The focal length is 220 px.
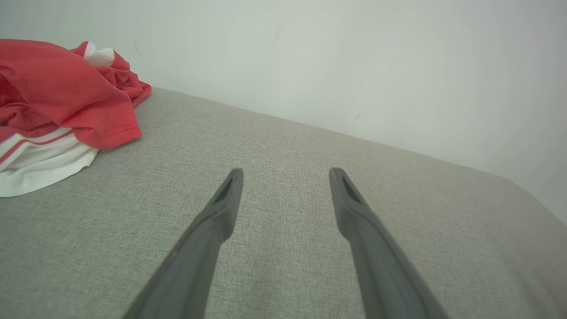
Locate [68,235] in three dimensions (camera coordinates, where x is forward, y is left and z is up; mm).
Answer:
(160, 172, -54)

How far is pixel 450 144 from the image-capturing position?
0.634 meters

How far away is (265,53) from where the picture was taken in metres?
0.504

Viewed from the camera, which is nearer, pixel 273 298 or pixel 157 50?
pixel 273 298

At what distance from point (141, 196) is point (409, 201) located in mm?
330

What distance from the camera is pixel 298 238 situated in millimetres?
207

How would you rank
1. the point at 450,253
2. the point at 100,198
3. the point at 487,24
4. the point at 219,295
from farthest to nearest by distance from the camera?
the point at 487,24 → the point at 450,253 → the point at 100,198 → the point at 219,295

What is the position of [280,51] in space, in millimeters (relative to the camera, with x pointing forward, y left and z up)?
(501, 10, 277)

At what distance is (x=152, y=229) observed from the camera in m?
0.180

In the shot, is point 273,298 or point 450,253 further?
point 450,253

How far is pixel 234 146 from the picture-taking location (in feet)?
0.961

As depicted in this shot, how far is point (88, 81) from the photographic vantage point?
0.202 meters

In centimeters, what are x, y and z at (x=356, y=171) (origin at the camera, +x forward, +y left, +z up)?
(32.6, -11.0, -0.4)

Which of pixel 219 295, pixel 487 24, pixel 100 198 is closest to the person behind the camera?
pixel 219 295

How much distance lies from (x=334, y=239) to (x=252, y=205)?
0.091m

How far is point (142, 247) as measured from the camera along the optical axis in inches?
6.62

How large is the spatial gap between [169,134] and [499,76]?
765 mm

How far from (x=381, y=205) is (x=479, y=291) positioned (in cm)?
13.2

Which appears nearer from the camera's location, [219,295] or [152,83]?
[219,295]

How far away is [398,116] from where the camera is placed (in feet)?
1.931

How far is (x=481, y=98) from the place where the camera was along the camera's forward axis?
553 mm

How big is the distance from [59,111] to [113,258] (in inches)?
5.98

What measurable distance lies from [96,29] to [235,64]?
1.099ft
